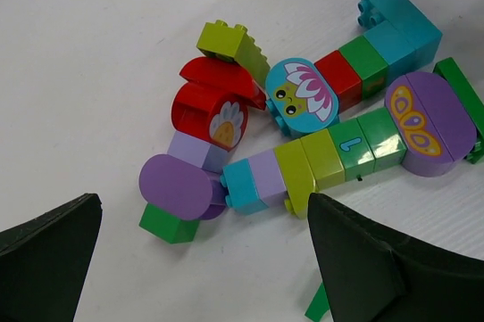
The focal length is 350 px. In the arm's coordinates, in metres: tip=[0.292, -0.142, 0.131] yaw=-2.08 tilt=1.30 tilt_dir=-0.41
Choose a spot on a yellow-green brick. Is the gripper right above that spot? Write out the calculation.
Yellow-green brick: at (326, 166)
Going straight down, the gripper lands at: (265, 242)
Gap right in the image ≈ 0.050 m
Gap up in the image ≈ 0.040 m
Image right, in the arm's axes = (cos(yaw), sin(yaw)) = (cos(-2.08), sin(-2.08)) = (-0.487, -0.873)
Image up, in the arm's axes = (-sin(yaw), cos(yaw)) = (0.873, -0.487)
Move = gap right × image right + gap up × image up = 0.050 × (-0.487, -0.873) + 0.040 × (0.873, -0.487) = (0.011, -0.063) m
Target = tip + move = (0.292, -0.142) + (0.011, -0.063) = (0.303, -0.205) m
Distance to move = √(0.011² + (-0.063)²) = 0.064 m
Lined up (within 0.02 m)? 0.064 ≥ 0.02, so no
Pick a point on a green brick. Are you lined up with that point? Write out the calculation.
Green brick: at (370, 66)
Going straight down, the gripper lands at: (265, 242)
Gap right in the image ≈ 0.087 m
Gap up in the image ≈ 0.106 m
Image right, in the arm's axes = (cos(yaw), sin(yaw)) = (cos(-2.08), sin(-2.08)) = (-0.487, -0.873)
Image up, in the arm's axes = (-sin(yaw), cos(yaw)) = (0.873, -0.487)
Move = gap right × image right + gap up × image up = 0.087 × (-0.487, -0.873) + 0.106 × (0.873, -0.487) = (0.050, -0.128) m
Target = tip + move = (0.292, -0.142) + (0.050, -0.128) = (0.342, -0.270) m
Distance to move = √(0.050² + (-0.128)²) = 0.137 m
Lined up (within 0.02 m)? 0.137 ≥ 0.02, so no
